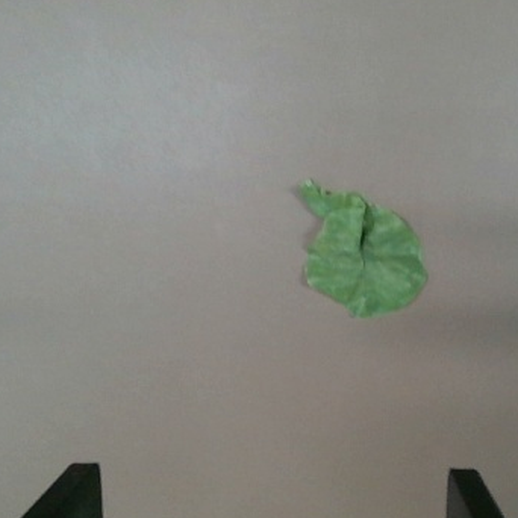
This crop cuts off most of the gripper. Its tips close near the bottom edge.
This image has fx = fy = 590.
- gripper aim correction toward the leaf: Right: 57 millimeters, then up: 40 millimeters.
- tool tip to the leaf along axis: 396 millimeters.
